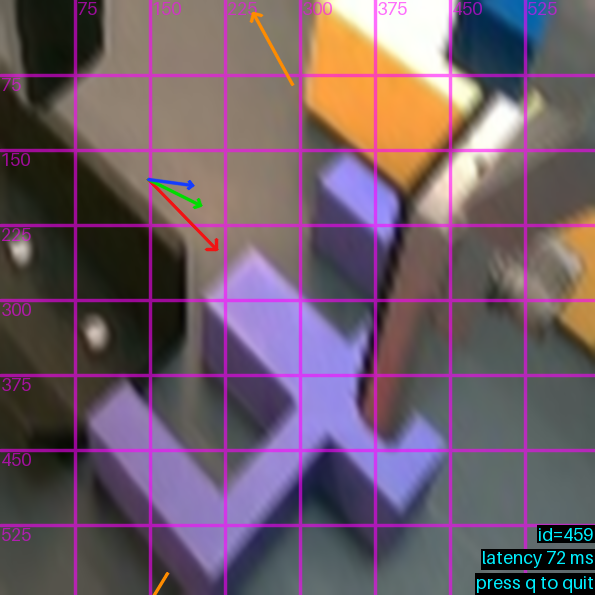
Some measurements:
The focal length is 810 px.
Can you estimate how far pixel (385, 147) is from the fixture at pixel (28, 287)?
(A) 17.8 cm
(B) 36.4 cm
A
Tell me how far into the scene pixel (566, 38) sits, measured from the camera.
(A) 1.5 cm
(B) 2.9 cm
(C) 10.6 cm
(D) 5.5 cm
C
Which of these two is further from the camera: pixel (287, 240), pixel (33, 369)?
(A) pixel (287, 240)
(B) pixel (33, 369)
A
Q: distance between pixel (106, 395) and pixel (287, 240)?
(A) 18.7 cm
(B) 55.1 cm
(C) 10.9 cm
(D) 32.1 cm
C
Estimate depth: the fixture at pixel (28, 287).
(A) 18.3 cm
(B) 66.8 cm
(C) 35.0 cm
C
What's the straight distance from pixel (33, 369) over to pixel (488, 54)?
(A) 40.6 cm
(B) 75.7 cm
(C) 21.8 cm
C
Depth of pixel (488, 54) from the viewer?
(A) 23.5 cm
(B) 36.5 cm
B
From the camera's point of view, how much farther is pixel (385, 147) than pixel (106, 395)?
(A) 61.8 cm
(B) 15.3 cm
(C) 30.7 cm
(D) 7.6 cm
D
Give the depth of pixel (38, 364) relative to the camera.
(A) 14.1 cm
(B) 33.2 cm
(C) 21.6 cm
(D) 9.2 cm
B
